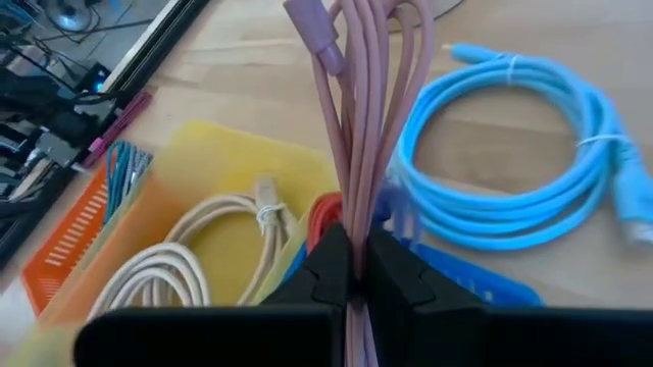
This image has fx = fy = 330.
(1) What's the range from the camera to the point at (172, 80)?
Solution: It's 52.6 cm away.
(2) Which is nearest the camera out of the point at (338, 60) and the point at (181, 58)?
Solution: The point at (338, 60) sits closer.
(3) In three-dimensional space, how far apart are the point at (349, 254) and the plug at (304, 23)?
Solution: About 6.1 cm, straight-line.
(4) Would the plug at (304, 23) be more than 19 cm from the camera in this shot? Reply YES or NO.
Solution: NO
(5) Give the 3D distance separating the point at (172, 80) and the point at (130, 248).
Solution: About 32.9 cm apart.
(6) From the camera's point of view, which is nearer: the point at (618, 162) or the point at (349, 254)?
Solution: The closer one is the point at (349, 254).
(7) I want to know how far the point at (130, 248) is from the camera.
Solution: 29.4 cm, roughly.
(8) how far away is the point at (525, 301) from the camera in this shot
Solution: It's about 12.5 cm away.
